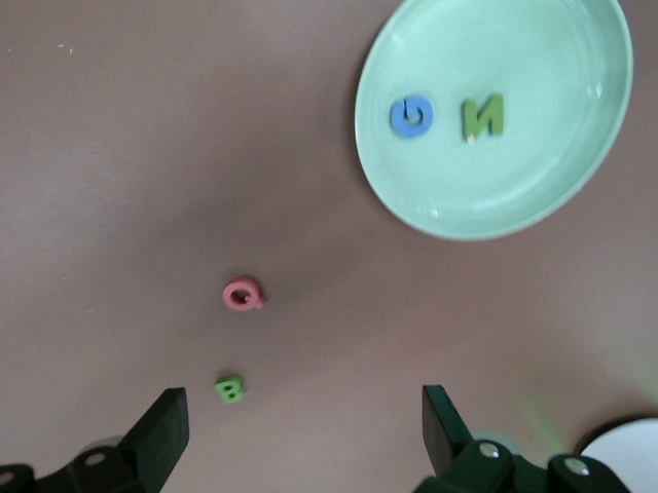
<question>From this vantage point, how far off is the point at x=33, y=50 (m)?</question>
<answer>0.272 m</answer>
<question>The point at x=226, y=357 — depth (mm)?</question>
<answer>415 mm</answer>
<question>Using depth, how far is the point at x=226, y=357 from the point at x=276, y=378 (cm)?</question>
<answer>5.9 cm</answer>
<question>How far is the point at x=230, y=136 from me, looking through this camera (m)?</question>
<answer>0.306 m</answer>
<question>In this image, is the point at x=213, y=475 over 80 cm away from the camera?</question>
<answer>Nope</answer>
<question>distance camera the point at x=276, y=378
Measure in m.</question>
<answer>0.432 m</answer>
